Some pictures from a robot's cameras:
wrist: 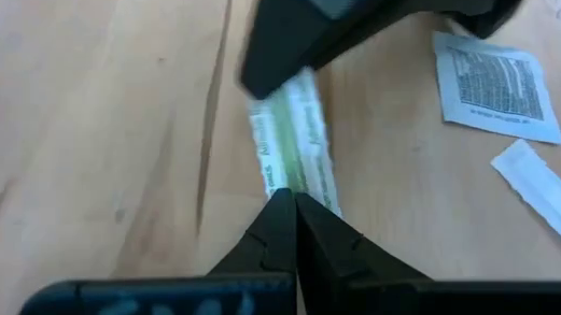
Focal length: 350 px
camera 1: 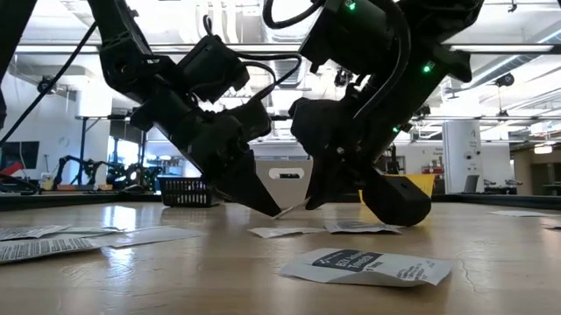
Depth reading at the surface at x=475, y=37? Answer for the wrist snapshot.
approx. 173 millimeters
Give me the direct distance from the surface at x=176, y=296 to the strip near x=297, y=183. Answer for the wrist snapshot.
approx. 80 millimeters
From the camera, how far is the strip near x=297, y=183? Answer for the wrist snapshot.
approx. 114 millimeters
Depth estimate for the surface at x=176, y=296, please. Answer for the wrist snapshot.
approx. 36 millimeters
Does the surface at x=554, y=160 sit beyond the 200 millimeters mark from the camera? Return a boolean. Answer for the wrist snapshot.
false
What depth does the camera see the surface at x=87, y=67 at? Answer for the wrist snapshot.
approx. 116 millimeters
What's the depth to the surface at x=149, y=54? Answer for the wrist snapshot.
approx. 124 millimeters
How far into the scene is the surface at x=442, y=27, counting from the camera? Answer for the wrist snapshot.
approx. 170 millimeters
